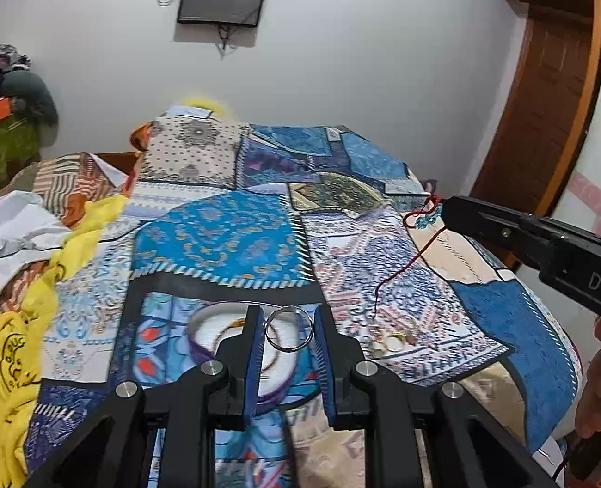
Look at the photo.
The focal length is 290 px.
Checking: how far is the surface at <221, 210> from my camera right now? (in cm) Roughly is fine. Approximately 41 cm.
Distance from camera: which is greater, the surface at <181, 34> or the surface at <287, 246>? The surface at <181, 34>.
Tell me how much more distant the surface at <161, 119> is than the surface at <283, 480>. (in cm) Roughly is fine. Approximately 44 cm.
